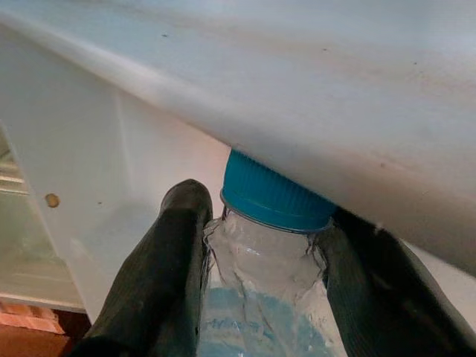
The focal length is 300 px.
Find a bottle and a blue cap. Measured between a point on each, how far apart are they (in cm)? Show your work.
Bottle: at (247, 282), depth ≈ 7.9 cm
Blue cap: at (256, 193), depth ≈ 7.1 cm
Offset in the image plane ≈ 2.4 cm
Depth offset = 7.9 − 7.1 = 0.8 cm
Distance = √(offset in the image plane² + depth offset²) = √(2.4² + 0.8²) = 2.5 cm
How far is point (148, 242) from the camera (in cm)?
6.8
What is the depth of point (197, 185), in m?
0.09
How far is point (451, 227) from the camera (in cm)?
8.5
